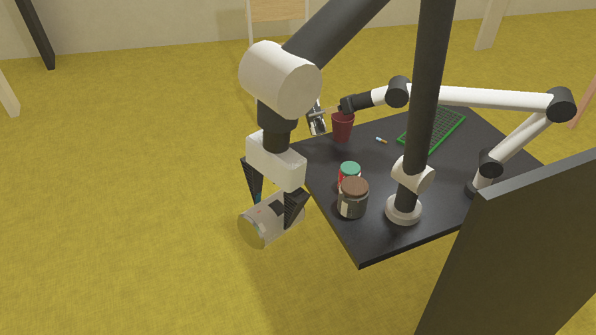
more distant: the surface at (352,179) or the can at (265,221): the surface at (352,179)
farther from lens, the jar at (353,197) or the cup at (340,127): the cup
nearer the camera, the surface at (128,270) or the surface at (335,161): the surface at (335,161)
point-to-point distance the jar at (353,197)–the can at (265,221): 0.5 meters
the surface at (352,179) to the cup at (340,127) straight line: 0.3 meters
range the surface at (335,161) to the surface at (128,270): 1.2 meters
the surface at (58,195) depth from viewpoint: 2.3 meters
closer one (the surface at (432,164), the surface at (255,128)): the surface at (432,164)
